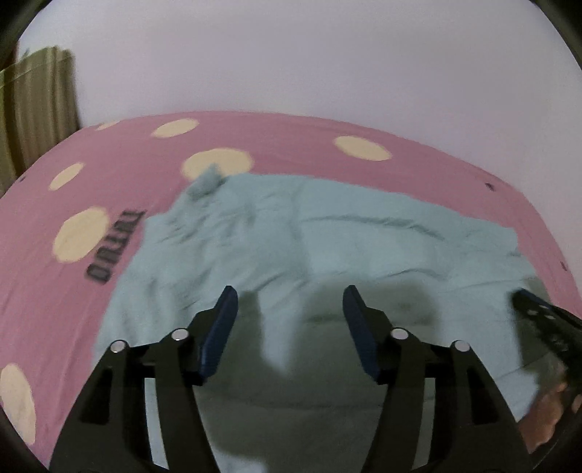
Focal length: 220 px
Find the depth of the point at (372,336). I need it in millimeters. about 74 millimeters
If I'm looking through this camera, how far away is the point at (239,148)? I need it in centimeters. about 33.4 centimeters
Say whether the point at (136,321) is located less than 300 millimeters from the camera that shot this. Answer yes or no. yes
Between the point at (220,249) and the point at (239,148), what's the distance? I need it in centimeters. about 22.0 centimeters
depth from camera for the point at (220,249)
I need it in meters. about 0.174 meters
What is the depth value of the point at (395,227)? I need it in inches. about 7.9 inches
